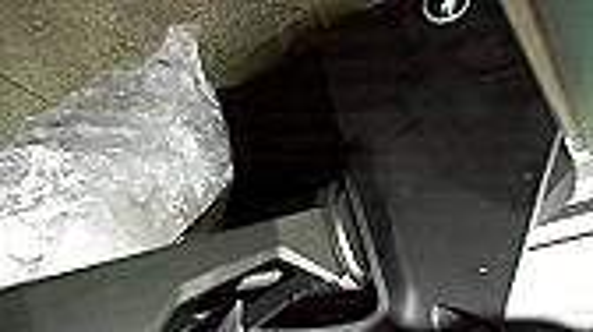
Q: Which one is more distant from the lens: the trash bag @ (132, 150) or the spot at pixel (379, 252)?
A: the spot at pixel (379, 252)
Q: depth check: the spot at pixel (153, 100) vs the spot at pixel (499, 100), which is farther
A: the spot at pixel (499, 100)
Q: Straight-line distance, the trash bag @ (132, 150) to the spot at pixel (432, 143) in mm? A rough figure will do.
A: 330 millimeters
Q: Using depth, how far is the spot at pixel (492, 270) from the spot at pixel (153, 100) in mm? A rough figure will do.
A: 400 millimeters
